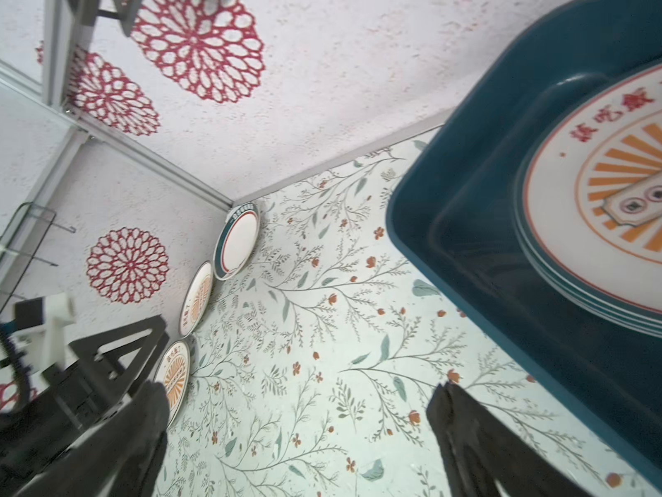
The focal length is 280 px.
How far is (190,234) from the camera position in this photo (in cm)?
73.8

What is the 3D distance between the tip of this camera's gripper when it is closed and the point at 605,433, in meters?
0.162

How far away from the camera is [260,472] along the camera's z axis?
1.210 feet

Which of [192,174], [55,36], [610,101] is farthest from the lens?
[192,174]

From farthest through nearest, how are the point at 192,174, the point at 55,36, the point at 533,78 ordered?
the point at 192,174 > the point at 55,36 > the point at 533,78

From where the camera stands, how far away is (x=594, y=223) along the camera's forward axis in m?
0.205

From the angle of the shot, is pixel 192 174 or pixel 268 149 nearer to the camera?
pixel 268 149

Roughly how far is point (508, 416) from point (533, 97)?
282mm

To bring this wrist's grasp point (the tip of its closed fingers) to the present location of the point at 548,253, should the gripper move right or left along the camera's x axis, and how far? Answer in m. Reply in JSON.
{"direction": "right", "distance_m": 0.162}

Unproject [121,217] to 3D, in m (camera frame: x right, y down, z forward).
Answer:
(-0.502, -0.069, 0.616)

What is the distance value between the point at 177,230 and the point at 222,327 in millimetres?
316

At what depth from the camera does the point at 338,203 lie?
1.523 ft

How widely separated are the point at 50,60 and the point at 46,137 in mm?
200

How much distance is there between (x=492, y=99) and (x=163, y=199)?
28.52 inches

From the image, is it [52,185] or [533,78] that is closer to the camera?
[533,78]

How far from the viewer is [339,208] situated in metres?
0.458

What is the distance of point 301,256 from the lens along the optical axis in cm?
47.8

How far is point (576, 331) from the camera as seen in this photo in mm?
227

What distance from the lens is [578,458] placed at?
208 millimetres

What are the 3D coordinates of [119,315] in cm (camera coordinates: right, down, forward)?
(-49.0, 14.6, 60.1)

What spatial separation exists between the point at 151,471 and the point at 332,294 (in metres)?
0.324

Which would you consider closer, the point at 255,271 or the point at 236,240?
the point at 255,271

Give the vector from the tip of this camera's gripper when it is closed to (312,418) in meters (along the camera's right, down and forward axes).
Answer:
(-0.015, 0.150, 0.255)

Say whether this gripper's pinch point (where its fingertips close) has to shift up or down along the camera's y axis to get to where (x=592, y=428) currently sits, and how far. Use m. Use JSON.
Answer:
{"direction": "down", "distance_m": 0.038}

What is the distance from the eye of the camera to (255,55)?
0.389 meters

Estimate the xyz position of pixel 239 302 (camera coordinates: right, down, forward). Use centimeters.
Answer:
(-18.8, 10.3, 55.2)

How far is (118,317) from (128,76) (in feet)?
1.563
